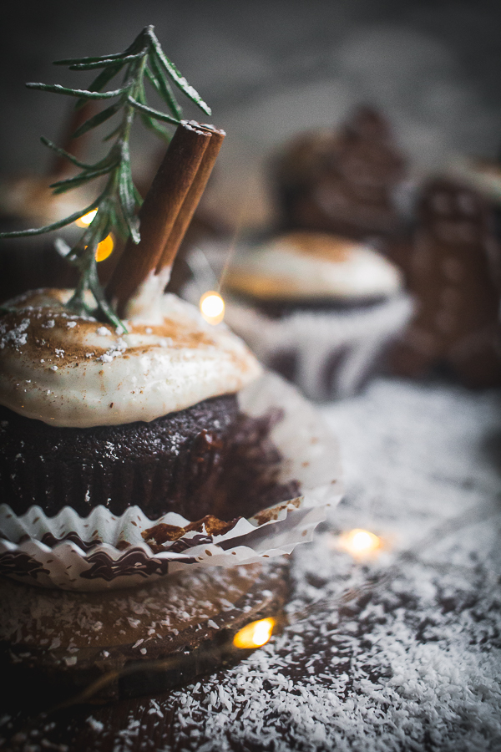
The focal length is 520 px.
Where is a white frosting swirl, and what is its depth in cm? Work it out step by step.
Location: (314, 270)
Edges: (230, 268), (399, 271)
Span in pixels = sqrt((399 - 230)^2 + (271 - 268)^2) = 169 px
Actual span ≈ 5.5 cm
Depth = focal length * actual span / span in pixels = 520 * 5.5 / 169 = 16.9 cm
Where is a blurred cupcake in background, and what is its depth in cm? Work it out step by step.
Location: (312, 307)
Edges: (192, 264), (394, 337)
Span in pixels = sqrt((394 - 192)^2 + (337 - 264)^2) = 215 px
Actual span ≈ 7.0 cm
Depth = focal length * actual span / span in pixels = 520 * 7.0 / 215 = 16.9 cm
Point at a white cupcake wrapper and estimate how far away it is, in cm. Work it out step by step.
Location: (325, 341)
Edges: (188, 297), (393, 341)
Span in pixels = sqrt((393 - 188)^2 + (341 - 297)^2) = 210 px
Actual span ≈ 6.8 cm
Depth = focal length * actual span / span in pixels = 520 * 6.8 / 210 = 16.8 cm
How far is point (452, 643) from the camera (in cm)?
8.8
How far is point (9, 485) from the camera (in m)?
0.08
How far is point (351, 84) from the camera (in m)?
0.21
